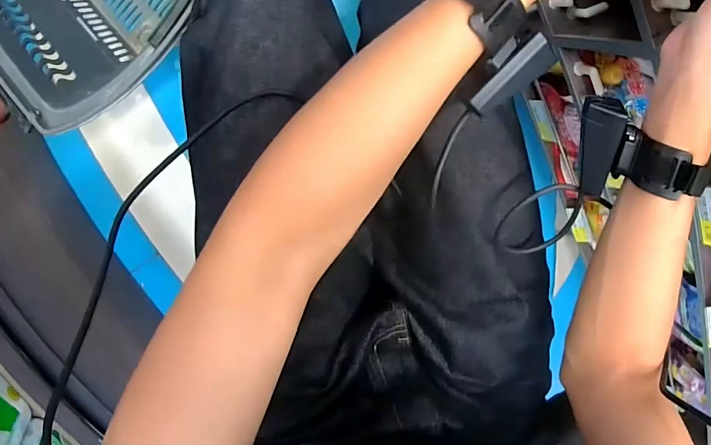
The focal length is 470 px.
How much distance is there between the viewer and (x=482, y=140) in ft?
1.175

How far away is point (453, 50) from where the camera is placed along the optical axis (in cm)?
24.1

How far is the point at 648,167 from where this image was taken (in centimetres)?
26.8

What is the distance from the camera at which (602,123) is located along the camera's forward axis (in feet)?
0.932

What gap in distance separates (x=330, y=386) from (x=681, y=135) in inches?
13.21

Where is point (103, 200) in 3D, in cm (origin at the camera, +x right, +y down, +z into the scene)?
(-55.2, -4.1, 91.0)

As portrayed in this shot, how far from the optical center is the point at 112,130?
0.878 metres

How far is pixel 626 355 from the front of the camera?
0.290 meters

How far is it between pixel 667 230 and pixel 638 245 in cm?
2.4

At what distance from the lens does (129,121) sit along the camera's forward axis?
87.1cm

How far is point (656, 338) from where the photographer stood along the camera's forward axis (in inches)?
11.34

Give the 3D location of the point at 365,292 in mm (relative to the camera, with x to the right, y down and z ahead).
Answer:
(8, 63, 422)

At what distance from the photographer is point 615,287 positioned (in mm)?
293

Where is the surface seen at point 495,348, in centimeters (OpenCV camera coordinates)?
(11.6, 11.0, 38.0)
